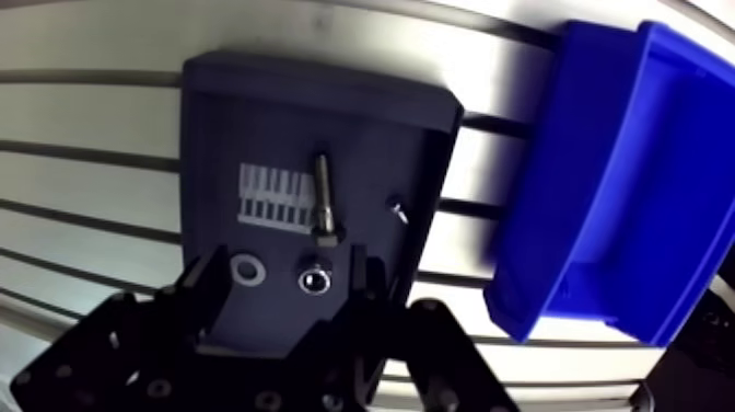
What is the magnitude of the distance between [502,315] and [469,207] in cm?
6.4

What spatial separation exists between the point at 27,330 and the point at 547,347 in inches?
17.84

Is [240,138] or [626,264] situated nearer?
[240,138]

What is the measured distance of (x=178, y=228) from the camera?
240 mm

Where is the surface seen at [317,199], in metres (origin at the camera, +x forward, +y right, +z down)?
(0.210, -0.023, -0.009)

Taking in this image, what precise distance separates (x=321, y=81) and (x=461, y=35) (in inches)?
2.88

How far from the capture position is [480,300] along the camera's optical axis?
263 millimetres

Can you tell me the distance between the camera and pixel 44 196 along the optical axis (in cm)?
23.2

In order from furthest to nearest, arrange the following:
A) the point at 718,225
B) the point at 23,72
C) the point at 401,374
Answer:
1. the point at 401,374
2. the point at 23,72
3. the point at 718,225

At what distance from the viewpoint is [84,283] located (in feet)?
0.880

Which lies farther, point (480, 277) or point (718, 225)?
point (480, 277)

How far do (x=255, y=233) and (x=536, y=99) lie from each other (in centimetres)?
17.1

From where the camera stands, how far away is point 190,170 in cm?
19.3

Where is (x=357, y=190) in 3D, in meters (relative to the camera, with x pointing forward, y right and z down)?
(0.219, -0.003, -0.014)

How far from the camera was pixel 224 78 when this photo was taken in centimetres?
16.7

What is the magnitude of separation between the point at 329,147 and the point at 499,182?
0.309 feet

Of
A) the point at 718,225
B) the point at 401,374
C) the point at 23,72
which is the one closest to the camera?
the point at 718,225

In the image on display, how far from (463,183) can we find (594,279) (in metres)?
0.112

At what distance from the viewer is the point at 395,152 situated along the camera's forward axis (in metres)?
0.209

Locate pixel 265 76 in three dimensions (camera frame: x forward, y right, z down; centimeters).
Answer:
(16.7, -4.1, -6.0)

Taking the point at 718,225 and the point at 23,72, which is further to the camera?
the point at 23,72

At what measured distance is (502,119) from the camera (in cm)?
21.0

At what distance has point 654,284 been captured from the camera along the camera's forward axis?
0.200 metres
